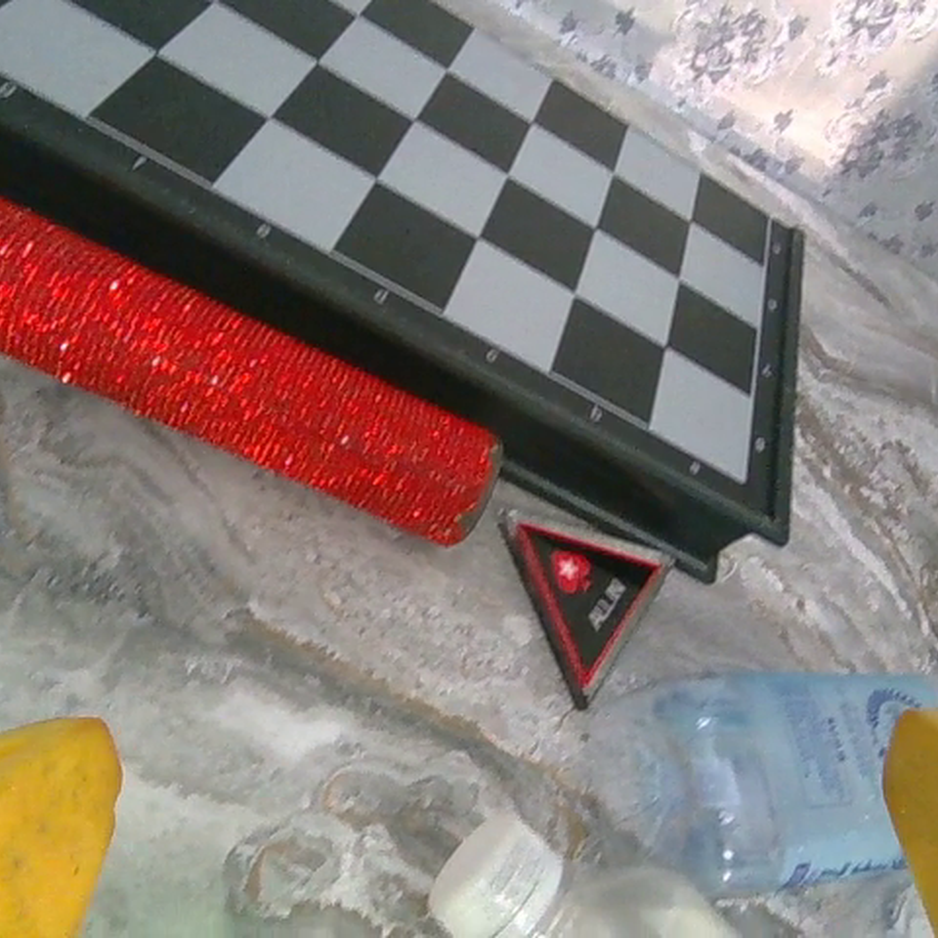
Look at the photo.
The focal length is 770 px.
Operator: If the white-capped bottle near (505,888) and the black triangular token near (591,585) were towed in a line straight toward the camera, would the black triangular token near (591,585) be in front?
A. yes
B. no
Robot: B.
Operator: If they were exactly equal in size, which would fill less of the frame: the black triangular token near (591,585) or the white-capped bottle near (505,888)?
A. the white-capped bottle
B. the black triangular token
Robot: B.
